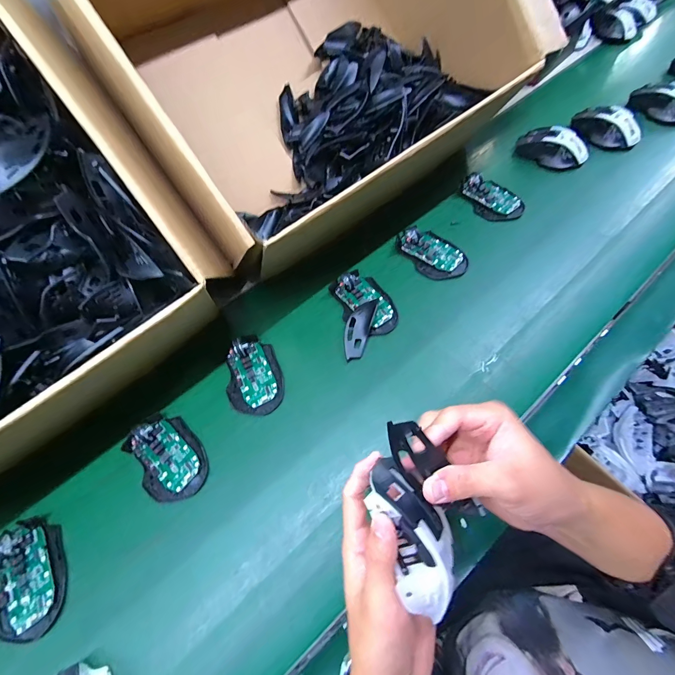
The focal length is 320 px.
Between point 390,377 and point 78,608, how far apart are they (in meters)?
0.418

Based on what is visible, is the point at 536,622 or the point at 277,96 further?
the point at 277,96

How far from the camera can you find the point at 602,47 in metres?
0.777

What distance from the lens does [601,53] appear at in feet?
2.575

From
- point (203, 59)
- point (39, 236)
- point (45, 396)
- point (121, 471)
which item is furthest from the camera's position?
point (203, 59)

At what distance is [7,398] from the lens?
0.992 feet

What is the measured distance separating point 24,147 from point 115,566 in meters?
0.424

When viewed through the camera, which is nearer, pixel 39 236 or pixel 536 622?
pixel 536 622

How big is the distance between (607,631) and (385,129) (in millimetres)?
644

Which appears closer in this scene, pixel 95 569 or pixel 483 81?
pixel 95 569

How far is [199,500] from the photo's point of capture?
1.202 ft

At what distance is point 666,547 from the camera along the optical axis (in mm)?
243

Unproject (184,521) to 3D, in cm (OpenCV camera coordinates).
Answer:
(-16.9, 20.2, 35.5)

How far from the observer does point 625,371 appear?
40.0 centimetres

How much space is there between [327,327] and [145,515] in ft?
1.028

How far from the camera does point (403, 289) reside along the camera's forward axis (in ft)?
1.583

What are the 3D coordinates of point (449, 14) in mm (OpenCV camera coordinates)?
(176, -508, 508)

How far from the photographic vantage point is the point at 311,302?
19.19 inches

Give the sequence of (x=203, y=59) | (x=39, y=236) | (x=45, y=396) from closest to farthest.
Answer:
1. (x=45, y=396)
2. (x=39, y=236)
3. (x=203, y=59)

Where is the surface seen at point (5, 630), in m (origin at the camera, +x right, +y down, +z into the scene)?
(-0.333, 0.293, 0.323)

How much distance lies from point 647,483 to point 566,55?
92.2 centimetres

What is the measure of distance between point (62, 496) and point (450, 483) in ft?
1.455

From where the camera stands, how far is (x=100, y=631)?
0.320m
